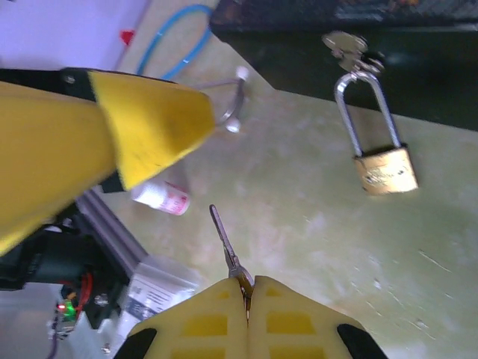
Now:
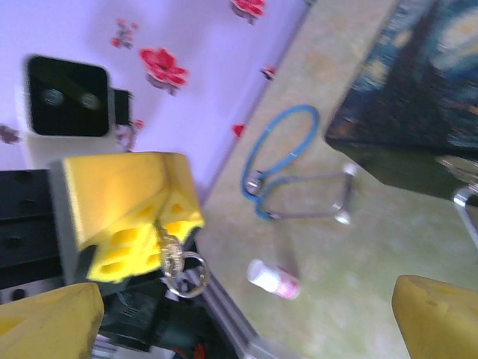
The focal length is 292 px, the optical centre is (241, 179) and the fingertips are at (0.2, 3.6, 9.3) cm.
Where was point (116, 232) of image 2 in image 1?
out of view
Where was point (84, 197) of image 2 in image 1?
out of view
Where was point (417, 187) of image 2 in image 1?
[305, 88]
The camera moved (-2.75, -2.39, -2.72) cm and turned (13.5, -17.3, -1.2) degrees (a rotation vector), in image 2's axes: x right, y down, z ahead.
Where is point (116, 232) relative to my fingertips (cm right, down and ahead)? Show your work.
Same point in image 1: out of view, so can't triangulate
Estimated depth ≈ 10.0 cm
Right of the camera = (x - centre x) × depth / focal length = (116 - 241) × 10.0 / 292 = -4.3 cm
Down from the camera = (y - centre y) × depth / focal length = (232 - 179) × 10.0 / 292 = 1.8 cm
Offset = (right, down, depth) - fingertips = (-4.3, 1.8, 10.0) - (0.2, 3.6, 9.3) = (-4.5, -1.8, 0.7) cm
Between the fingers? maybe
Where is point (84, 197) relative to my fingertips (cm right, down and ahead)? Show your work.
Same point in image 1: out of view, so can't triangulate
Estimated depth ≈ 9.6 cm
Right of the camera = (x - centre x) × depth / focal length = (84 - 241) × 9.6 / 292 = -5.2 cm
Down from the camera = (y - centre y) × depth / focal length = (197 - 179) × 9.6 / 292 = 0.6 cm
Offset = (right, down, depth) - fingertips = (-5.2, 0.6, 9.6) - (0.2, 3.6, 9.3) = (-5.4, -3.0, 0.3) cm
Between the fingers? no
